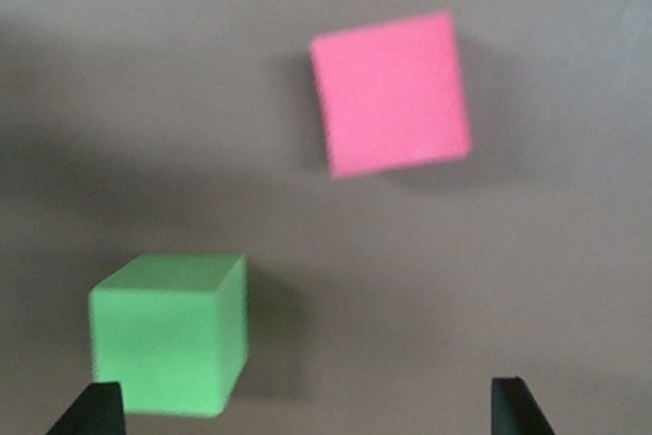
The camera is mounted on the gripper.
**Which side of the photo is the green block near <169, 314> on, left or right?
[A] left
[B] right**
A

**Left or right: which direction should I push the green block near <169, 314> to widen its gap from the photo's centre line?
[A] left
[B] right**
A

